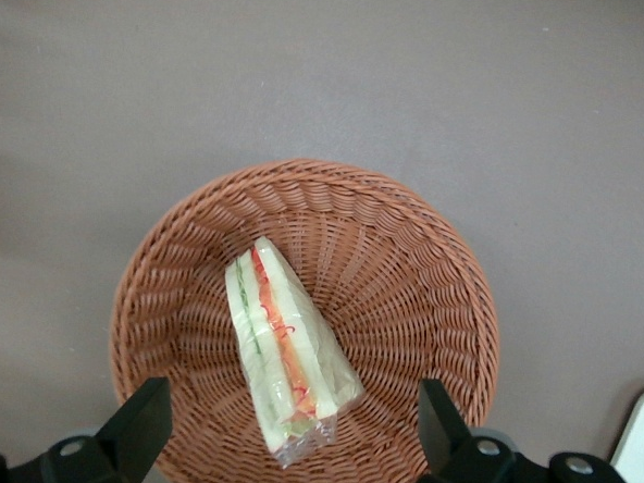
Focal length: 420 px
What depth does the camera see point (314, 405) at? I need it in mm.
242 mm
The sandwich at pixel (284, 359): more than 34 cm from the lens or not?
No
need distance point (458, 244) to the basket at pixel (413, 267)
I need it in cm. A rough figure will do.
5 cm
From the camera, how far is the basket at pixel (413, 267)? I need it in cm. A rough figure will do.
34 cm
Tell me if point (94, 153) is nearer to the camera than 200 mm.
No
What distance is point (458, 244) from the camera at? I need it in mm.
298 mm
